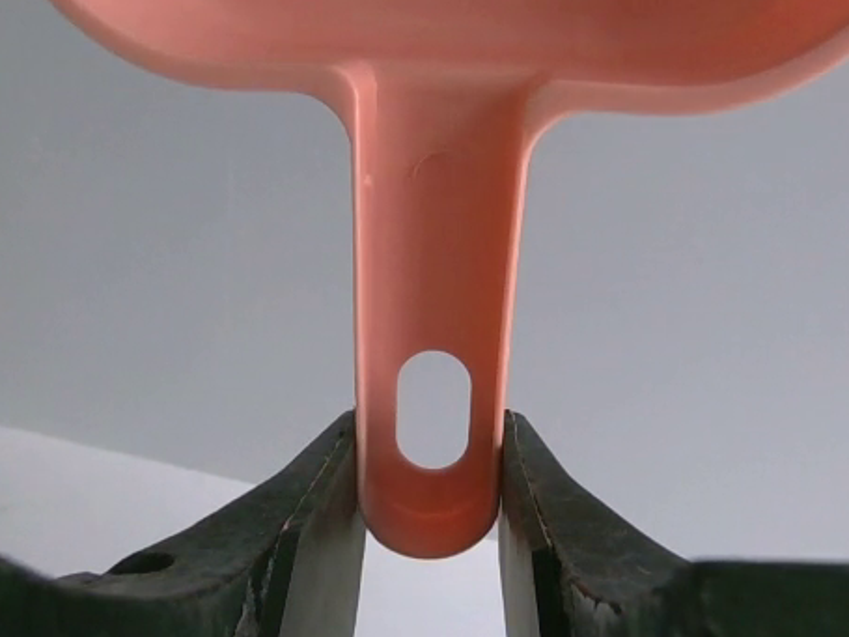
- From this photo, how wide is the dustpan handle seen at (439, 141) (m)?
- 0.025 metres.
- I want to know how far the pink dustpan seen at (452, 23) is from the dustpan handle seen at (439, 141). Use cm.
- 2.8 centimetres.
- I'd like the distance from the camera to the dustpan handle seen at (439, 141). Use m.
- 0.112 metres.
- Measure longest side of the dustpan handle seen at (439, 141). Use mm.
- 84 millimetres.
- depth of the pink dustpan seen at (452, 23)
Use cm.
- 12.6 centimetres.
